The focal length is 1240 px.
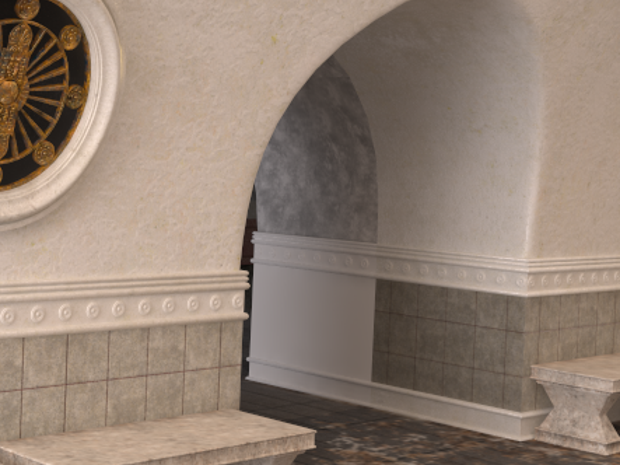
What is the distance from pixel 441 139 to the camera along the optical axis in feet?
29.3

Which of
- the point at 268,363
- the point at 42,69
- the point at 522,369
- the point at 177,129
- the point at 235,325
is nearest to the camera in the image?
the point at 42,69

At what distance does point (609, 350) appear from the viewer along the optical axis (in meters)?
9.47

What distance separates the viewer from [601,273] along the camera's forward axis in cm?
930

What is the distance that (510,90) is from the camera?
8309 millimetres

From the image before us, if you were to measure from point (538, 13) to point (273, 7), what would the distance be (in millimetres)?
2170

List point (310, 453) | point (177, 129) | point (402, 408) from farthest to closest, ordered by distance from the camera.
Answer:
point (402, 408) → point (310, 453) → point (177, 129)

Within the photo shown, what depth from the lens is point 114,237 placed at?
19.4 feet

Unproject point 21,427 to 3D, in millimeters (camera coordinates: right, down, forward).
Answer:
(-1316, 895, 5598)

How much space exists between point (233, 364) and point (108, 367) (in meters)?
0.85

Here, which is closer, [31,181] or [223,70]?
[31,181]

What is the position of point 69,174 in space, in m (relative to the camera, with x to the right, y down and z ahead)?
(-1.09, -0.26, 5.54)

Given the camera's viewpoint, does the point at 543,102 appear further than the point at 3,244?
Yes

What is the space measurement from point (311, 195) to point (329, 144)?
18.7 inches

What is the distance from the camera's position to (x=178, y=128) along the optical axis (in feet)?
19.8

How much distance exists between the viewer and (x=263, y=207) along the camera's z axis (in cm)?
1025

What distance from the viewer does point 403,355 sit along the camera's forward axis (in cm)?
931

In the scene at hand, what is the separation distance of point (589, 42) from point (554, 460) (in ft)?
8.76

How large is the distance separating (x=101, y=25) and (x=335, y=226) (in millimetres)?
4607

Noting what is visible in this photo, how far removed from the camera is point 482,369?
886 centimetres

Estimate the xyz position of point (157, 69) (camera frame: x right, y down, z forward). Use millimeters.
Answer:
(-718, -770, 5803)

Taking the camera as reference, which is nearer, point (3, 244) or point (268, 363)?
point (3, 244)

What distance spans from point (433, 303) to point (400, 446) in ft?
4.17
